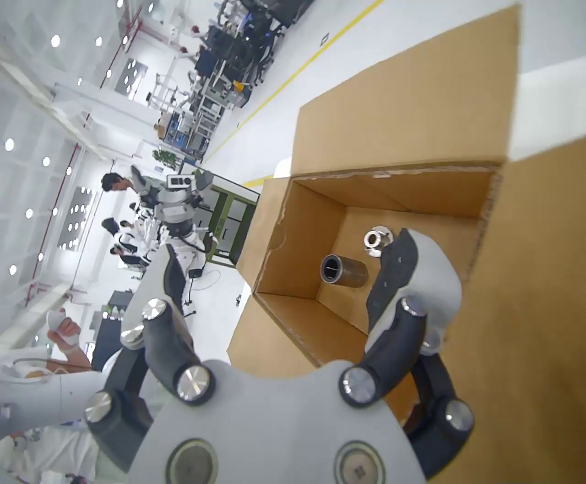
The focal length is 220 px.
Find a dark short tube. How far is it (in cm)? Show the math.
Location: (340, 271)
Opposite edges: (321, 267), (367, 274)
Span in pixels = sqrt((367 - 321)^2 + (274 - 267)^2) = 47 px
Physical span ≈ 8.4 cm
Depth = focal length * physical span / span in pixels = 220 * 8.4 / 47 = 39.3 cm
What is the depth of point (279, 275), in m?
0.450
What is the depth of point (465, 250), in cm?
27.5
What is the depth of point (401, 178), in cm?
23.4
